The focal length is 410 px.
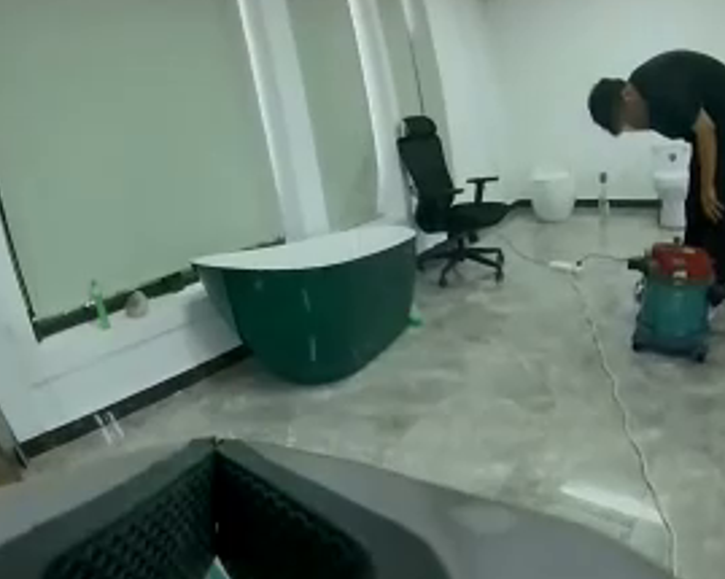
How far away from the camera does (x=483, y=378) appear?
1894 mm

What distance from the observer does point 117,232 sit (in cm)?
173.0

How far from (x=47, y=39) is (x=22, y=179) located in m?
0.709

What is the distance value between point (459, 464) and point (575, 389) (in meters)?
0.659

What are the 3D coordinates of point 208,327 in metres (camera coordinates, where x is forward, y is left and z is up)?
(2.015, 0.779, -0.208)

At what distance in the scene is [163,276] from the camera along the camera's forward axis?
1961 millimetres

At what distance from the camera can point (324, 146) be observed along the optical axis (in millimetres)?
2760

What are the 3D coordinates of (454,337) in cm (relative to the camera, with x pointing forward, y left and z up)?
(229.3, -49.2, -25.8)

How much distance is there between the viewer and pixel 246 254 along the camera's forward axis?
2.127 metres

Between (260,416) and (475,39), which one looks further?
(475,39)

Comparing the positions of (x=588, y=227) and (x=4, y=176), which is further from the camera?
(x=588, y=227)

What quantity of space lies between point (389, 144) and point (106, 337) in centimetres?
250.5

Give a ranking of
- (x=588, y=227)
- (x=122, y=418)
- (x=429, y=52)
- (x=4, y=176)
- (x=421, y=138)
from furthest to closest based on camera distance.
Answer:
(x=588, y=227)
(x=429, y=52)
(x=421, y=138)
(x=122, y=418)
(x=4, y=176)

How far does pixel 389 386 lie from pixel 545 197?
10.868ft

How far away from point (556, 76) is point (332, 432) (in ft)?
14.897

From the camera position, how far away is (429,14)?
346.7 cm

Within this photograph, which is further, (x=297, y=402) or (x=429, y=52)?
(x=429, y=52)

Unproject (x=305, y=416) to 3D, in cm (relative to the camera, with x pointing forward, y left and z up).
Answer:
(171.1, 21.9, -53.7)

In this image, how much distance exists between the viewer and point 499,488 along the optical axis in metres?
1.285

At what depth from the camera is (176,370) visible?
6.196 feet

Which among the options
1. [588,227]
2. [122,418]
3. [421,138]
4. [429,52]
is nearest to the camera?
[122,418]

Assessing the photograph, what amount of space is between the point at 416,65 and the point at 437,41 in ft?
1.020

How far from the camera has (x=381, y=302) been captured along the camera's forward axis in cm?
203.5
